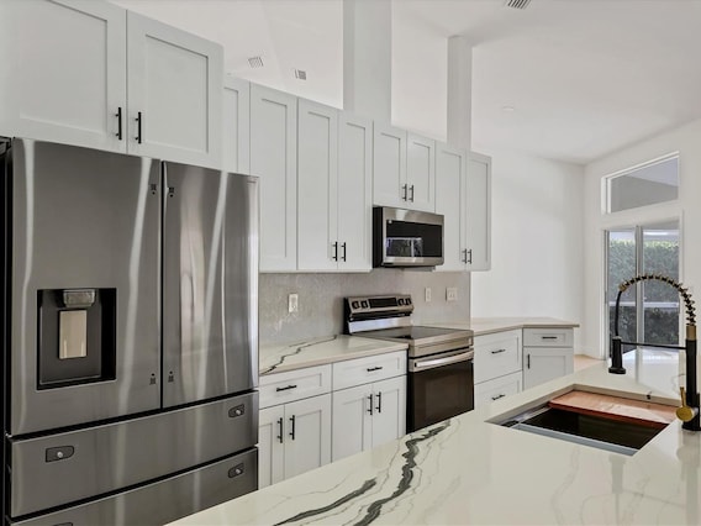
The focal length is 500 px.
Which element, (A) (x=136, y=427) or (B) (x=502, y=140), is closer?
(A) (x=136, y=427)

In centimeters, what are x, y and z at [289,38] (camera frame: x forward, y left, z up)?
(413, 50, 183)

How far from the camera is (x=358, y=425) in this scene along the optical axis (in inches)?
108

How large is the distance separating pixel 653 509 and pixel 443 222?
117 inches

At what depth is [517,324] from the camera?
4108mm

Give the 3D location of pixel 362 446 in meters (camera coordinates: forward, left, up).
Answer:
(2.76, -0.06, -1.00)

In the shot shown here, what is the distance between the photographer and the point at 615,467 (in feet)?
3.75

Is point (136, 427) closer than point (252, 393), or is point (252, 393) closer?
point (136, 427)

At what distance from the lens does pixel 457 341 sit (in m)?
3.39

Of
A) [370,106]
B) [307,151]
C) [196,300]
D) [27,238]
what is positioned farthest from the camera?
[370,106]

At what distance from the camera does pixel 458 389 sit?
3.37m

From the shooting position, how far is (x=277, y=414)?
2.35 m

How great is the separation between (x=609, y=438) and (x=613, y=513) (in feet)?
3.09

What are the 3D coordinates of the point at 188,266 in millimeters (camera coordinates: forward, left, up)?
(1863, 598, -11)

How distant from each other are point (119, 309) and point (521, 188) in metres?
6.79

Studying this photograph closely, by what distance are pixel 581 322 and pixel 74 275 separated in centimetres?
796

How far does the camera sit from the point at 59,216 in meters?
1.56

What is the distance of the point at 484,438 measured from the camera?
1.34 meters

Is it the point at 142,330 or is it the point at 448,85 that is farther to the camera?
the point at 448,85

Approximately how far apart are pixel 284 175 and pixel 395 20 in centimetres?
177

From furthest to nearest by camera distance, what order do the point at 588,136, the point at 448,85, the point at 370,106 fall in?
the point at 588,136 > the point at 448,85 > the point at 370,106

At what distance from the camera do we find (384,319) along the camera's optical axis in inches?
146

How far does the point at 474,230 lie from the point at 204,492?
298cm
